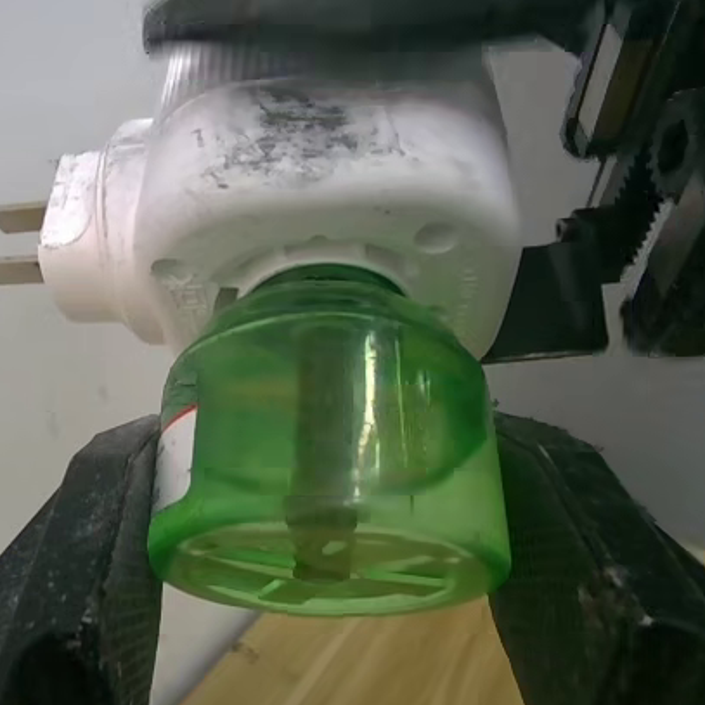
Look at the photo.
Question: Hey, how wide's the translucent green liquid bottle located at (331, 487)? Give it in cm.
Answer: 3.6

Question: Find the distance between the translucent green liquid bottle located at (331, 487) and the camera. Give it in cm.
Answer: 6.4

